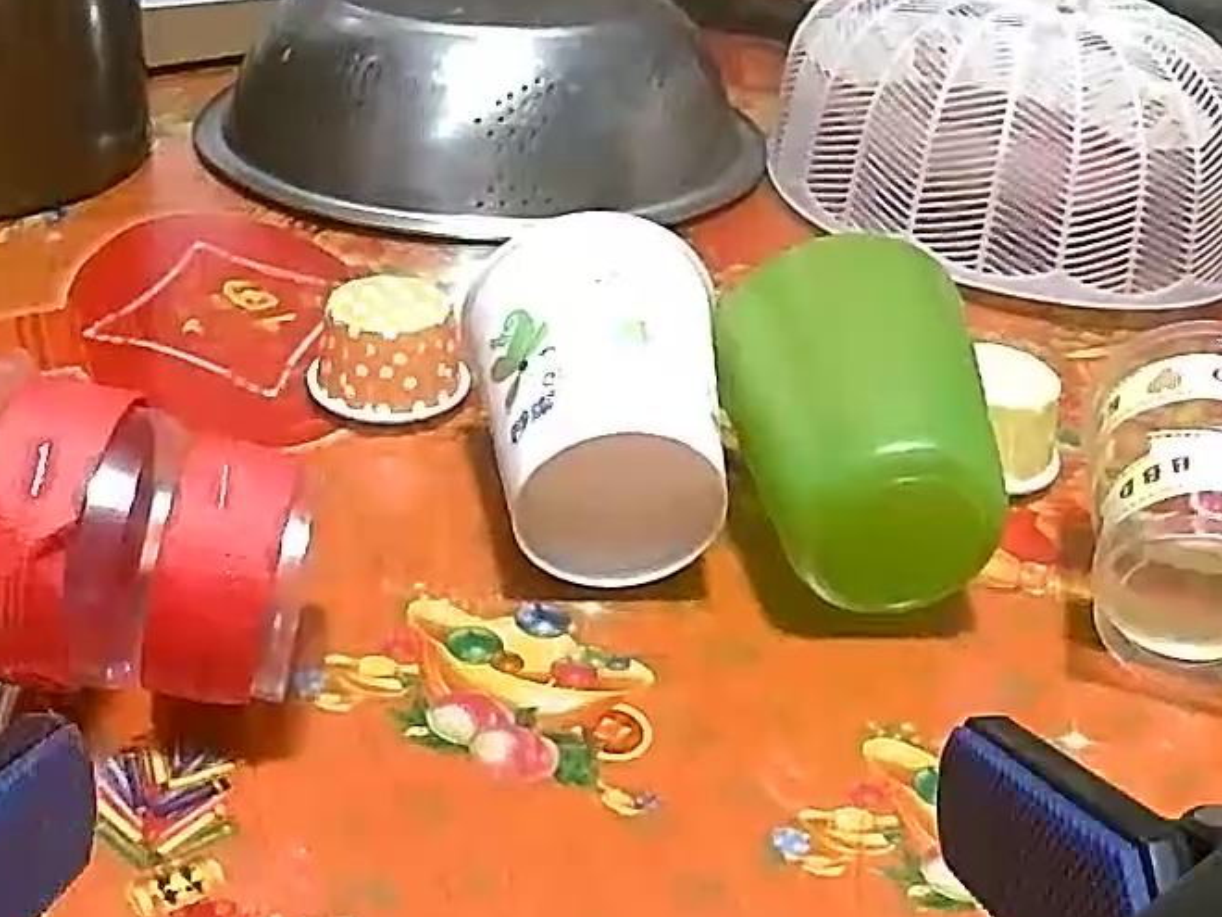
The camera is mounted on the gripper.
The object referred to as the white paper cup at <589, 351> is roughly 96 mm long.
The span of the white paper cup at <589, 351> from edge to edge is 55 mm.
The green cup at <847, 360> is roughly 61 mm across.
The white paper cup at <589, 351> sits 327 mm from the camera.
